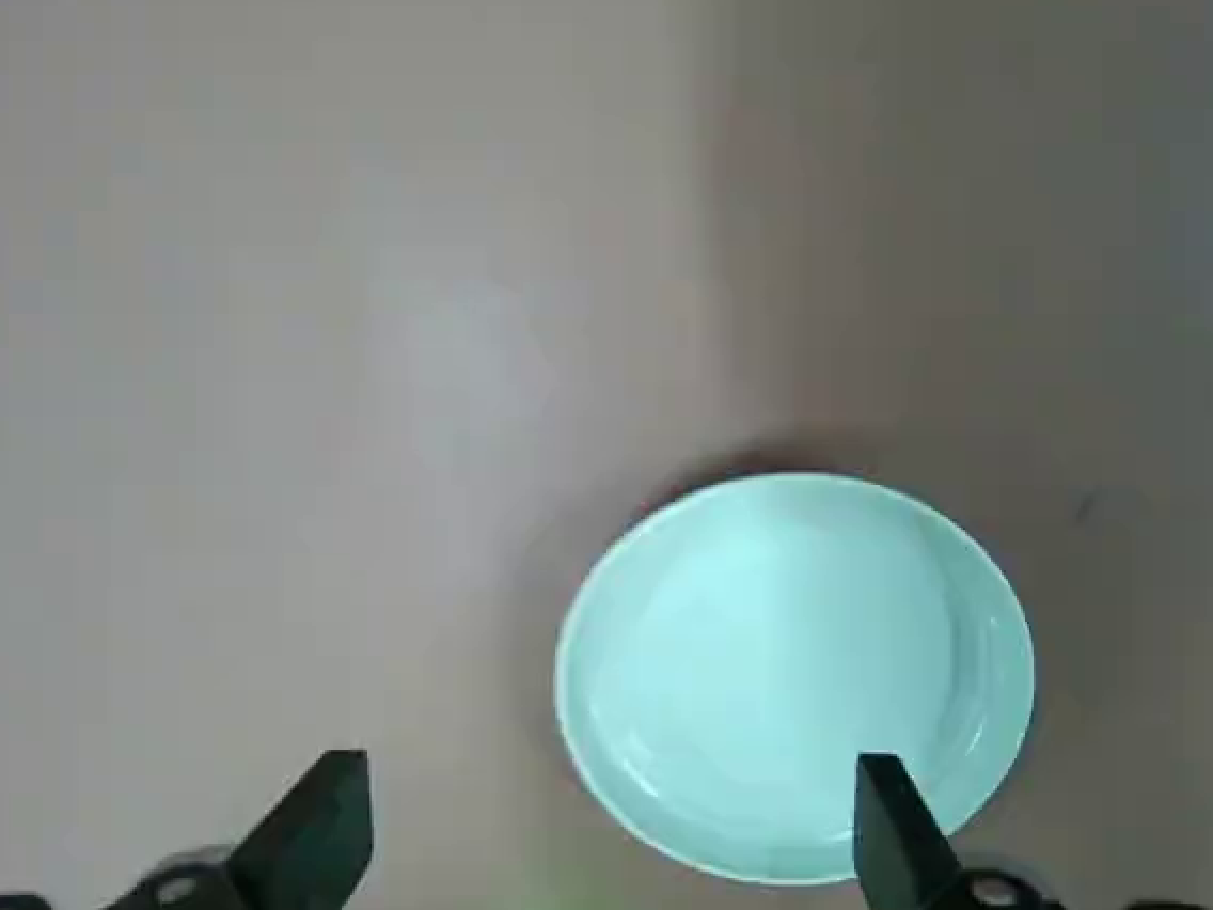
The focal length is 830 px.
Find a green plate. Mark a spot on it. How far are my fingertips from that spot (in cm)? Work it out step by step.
Where the fingertips would meet: pixel (617, 765), depth ≈ 15.6 cm
Green plate: pixel (795, 673), depth ≈ 35.5 cm
Forward = object depth - fingertip depth = 35.5 - 15.6 = 19.9 cm
Right of the fingertips ≈ 6.6 cm
Down from the fingertips ≈ 2.5 cm
Total distance = sqrt(forward^2 + right^2 + down^2) = sqrt(19.9^2 + 6.6^2 + 2.5^2) = 21.1 cm
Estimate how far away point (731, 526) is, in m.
0.332
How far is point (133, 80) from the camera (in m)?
0.291
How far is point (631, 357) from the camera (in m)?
0.314
